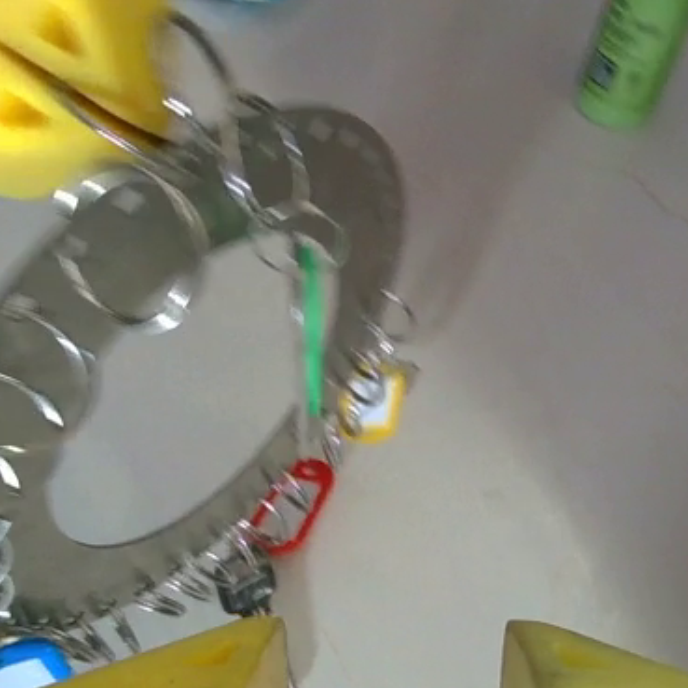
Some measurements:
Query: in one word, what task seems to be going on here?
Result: grasping
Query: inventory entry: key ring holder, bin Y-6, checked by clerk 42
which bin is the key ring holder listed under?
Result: it's listed under bin Y-6.
Query: Need the left-right offset of the green bottle @ (646, 28) wrt the fingertips. Measure in inches. Round it.
Result: right 5
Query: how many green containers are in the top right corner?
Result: there is one.
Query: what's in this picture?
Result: a grey oval ring-shaped holder strung with metal rings and colourful key tags sits on a pale surface, with yellow gripper fingers at the edge and a green container in the corner.
Query: What depth does the camera see the green bottle @ (646, 28) at? Measure in inches. Round it.
Result: 15
